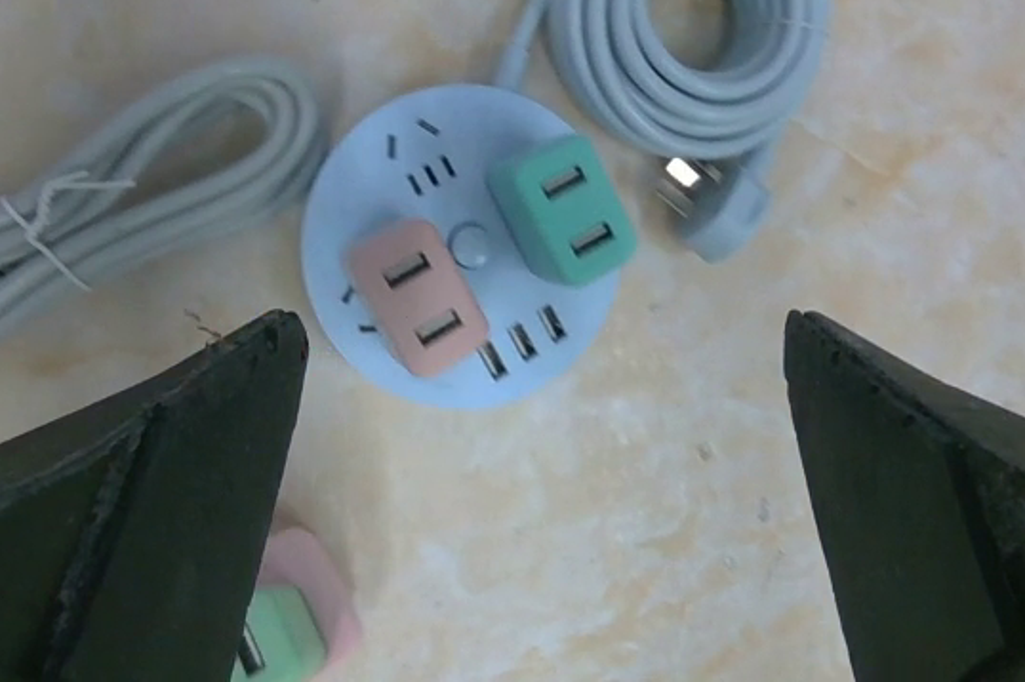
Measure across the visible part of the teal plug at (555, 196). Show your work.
Actual size ≈ 4.0 cm
Endpoints: (533, 150), (595, 278)
Size in the image = √((595 − 533)² + (278 − 150)²) = 142 px
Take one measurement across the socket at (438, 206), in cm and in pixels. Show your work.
Actual size ≈ 10.6 cm
Endpoints: (404, 95), (499, 402)
Size in the image = √((499 − 404)² + (402 − 95)²) = 321 px
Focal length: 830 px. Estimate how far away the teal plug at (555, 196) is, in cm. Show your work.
Depth = focal length × actual size / size in the image = 830 × 4.0 / 142 = 23.4 cm
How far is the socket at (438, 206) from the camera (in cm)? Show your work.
Depth = focal length × actual size / size in the image = 830 × 10.6 / 321 = 27.4 cm
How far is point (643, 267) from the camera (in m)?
0.32
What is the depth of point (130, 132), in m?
0.24
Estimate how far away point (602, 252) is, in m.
0.23
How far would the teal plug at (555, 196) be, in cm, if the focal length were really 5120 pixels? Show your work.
Depth = focal length × actual size / size in the image = 5120 × 4.0 / 142 = 144.2 cm
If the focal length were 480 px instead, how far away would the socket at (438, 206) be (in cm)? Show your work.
Depth = focal length × actual size / size in the image = 480 × 10.6 / 321 = 15.9 cm
